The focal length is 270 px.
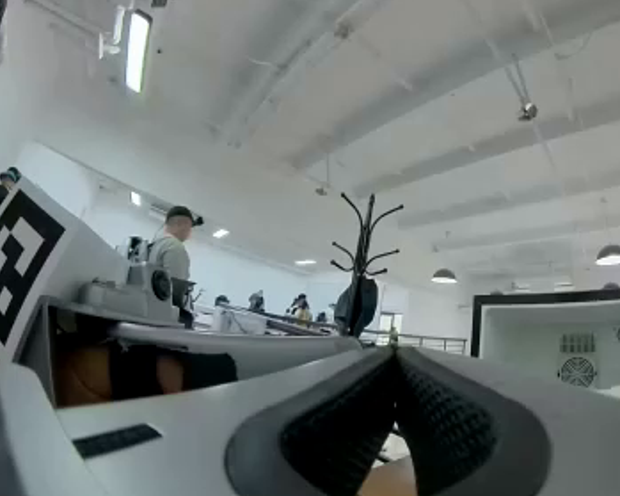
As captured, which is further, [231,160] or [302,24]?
[231,160]

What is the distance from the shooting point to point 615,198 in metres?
2.711

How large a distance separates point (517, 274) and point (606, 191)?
10.055ft

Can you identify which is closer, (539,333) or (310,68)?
(539,333)

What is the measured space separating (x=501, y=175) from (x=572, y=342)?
4322mm

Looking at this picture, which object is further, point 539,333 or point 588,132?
point 588,132

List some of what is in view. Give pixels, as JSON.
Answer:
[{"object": "person", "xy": [174, 256]}, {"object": "coat rack", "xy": [361, 253]}]

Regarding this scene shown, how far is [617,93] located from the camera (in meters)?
1.510

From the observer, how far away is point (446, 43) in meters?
2.179

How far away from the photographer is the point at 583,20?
1.137 meters

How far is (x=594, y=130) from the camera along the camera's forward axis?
2106mm

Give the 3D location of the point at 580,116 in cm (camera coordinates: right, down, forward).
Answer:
(346.9, -170.1, 208.2)

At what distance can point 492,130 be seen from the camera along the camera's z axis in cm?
300.4

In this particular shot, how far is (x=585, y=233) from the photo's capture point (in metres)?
3.734

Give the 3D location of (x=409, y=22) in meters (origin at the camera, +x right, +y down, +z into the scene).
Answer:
(0.911, -2.407, 2.120)

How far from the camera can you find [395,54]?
8.420 feet

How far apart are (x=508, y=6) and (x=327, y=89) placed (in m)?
2.536

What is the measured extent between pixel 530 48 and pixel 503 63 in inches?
13.52
